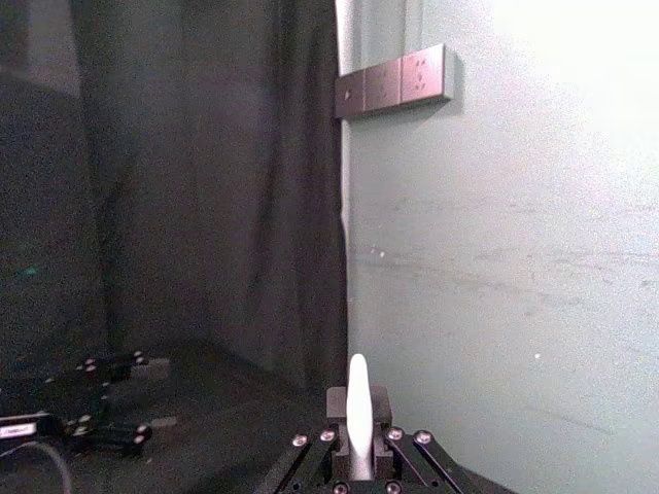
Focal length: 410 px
How much distance separates the camera from the spot at <133, 439> (millimeters)? Answer in JSON.
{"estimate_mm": 307}

Report the depth difference of the spot at <284, 344> with respect to the spot at <452, 316>. Measure in millimeters. Answer in JSON.
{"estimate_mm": 154}

What's the distance from my viewpoint to the spot at <116, 463> (millimeters)? Answer in JSON.
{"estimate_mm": 430}

Given 800 millimeters, is the spot at <586, 46> nearer the camera than that? Answer in JSON.
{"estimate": true}

